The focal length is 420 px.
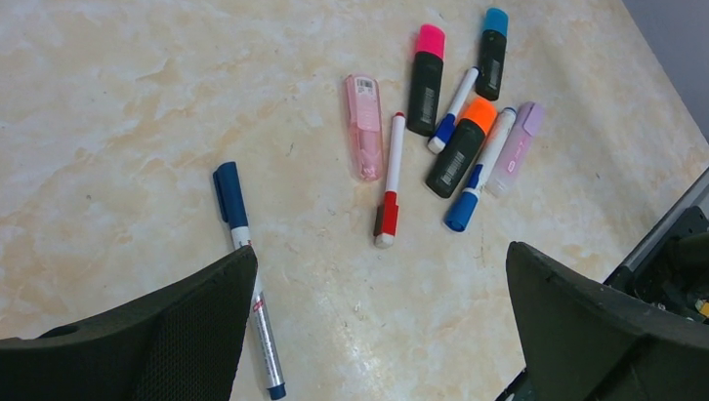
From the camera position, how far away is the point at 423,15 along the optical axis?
1.298 feet

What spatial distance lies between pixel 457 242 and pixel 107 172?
0.241 metres

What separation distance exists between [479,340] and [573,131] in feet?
0.872

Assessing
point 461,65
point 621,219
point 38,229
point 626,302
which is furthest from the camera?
point 621,219

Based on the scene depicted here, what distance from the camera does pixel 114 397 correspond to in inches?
2.84

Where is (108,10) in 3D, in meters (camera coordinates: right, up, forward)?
(-0.154, 0.120, 0.273)

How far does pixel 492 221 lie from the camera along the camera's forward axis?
353 mm

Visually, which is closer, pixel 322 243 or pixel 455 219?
pixel 322 243

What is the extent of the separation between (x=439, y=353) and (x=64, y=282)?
0.752 feet

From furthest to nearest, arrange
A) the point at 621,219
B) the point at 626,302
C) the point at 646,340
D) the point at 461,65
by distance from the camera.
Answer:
the point at 621,219 → the point at 461,65 → the point at 626,302 → the point at 646,340

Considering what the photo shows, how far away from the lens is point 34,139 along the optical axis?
0.774ft

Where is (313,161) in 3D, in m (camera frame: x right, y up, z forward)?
(-0.028, 0.028, 0.301)

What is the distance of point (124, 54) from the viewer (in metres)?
0.269

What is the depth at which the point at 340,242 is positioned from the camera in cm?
29.0

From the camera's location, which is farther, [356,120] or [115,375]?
[356,120]

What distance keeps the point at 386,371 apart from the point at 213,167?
172mm

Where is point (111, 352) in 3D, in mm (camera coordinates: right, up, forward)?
(-39, -25, 71)

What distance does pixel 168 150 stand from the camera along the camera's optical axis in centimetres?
26.2

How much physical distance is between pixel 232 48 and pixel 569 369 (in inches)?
11.30

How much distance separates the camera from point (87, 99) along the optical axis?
0.828ft

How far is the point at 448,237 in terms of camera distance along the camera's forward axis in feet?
1.080

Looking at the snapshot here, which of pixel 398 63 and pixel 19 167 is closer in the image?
pixel 19 167

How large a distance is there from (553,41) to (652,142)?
0.610 feet
